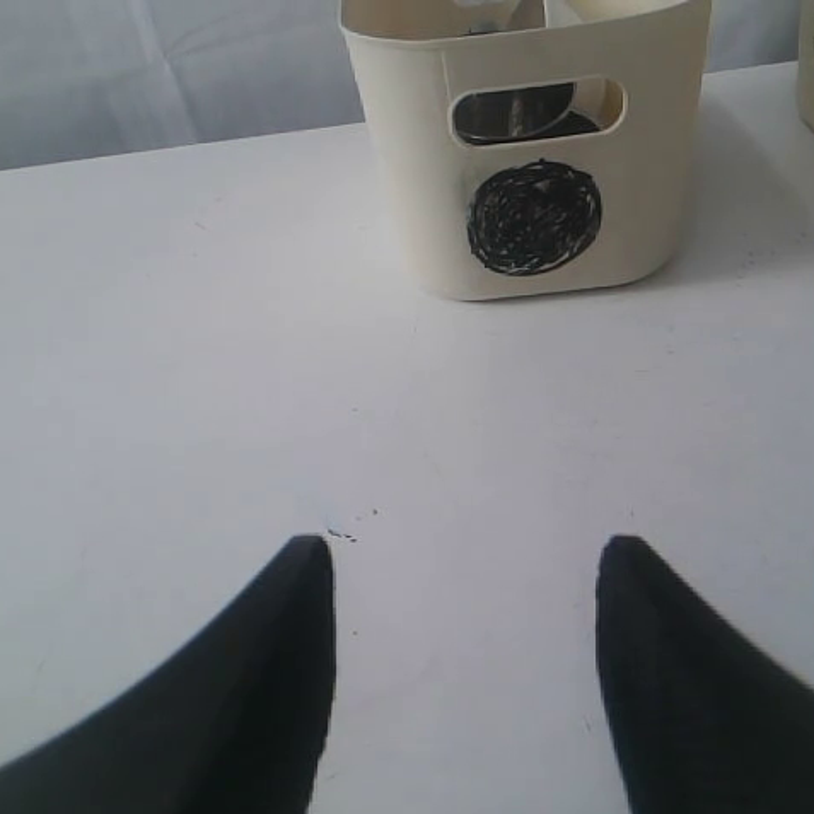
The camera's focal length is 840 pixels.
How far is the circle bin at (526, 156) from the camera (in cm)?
38.3
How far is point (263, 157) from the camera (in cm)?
65.5
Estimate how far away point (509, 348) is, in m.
0.41
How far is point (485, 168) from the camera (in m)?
0.37
